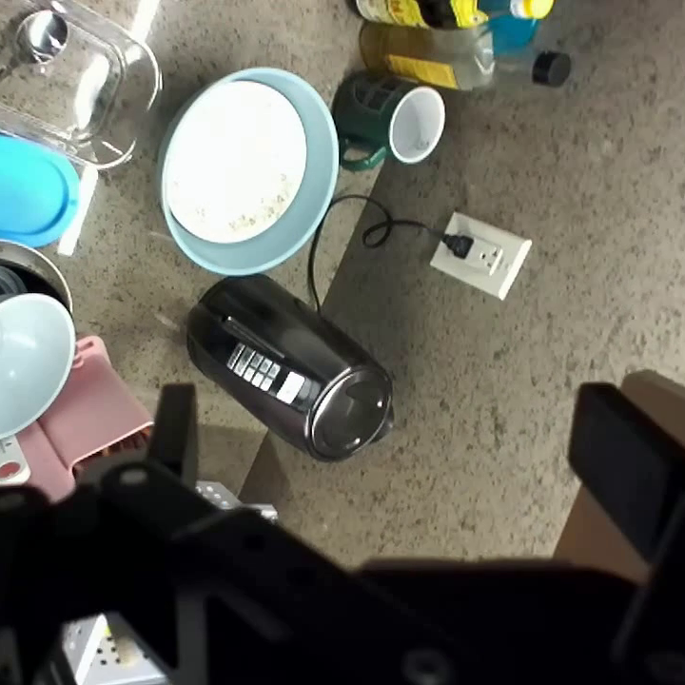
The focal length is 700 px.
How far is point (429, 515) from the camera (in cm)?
80.7
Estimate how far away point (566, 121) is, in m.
0.754
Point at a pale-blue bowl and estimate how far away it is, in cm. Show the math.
Position in the image: (244, 258)
Edge pixels: (238, 71), (259, 272)
Size in pixels = √((259 - 238)² + (272 - 71)²) = 202 px
Real size ≈ 21.3 cm
Distance = focal length × real size / size in pixels = 700 × 21.3 / 202 = 73.8 cm
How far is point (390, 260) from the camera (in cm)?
91.0
